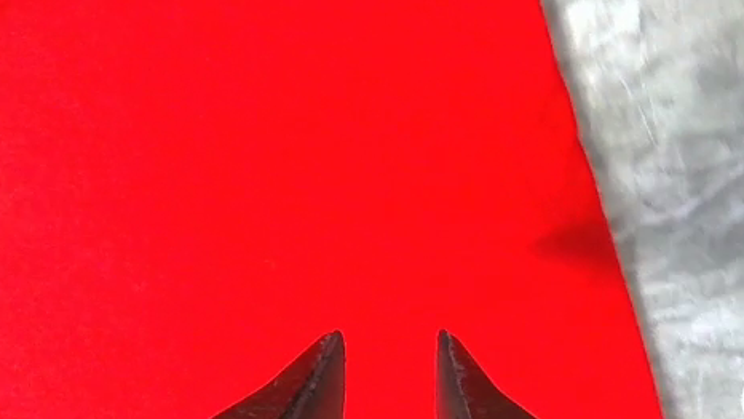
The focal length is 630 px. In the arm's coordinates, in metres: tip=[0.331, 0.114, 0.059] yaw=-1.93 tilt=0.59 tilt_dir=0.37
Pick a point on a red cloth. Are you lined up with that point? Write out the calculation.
Red cloth: at (208, 130)
Where the gripper would land: (457, 270)
Error right in the image: about -0.083 m
Error up in the image: about 0.036 m
Image right, in the arm's axes = (cos(yaw), sin(yaw)) = (cos(-1.93), sin(-1.93)) = (-0.352, -0.936)
Image up, in the arm's axes = (-sin(yaw), cos(yaw)) = (0.936, -0.352)
Move = error right * image right + error up * image up = -0.083 * (-0.352, -0.936) + 0.036 * (0.936, -0.352) = (0.063, 0.065) m
Target = tip + move = (0.331, 0.114) + (0.063, 0.065) = (0.394, 0.179) m
Distance to move = sqrt(0.063^2 + 0.065^2) = 0.091 m
Lined up (within 0.02 m)? 0.091 >= 0.02, so no
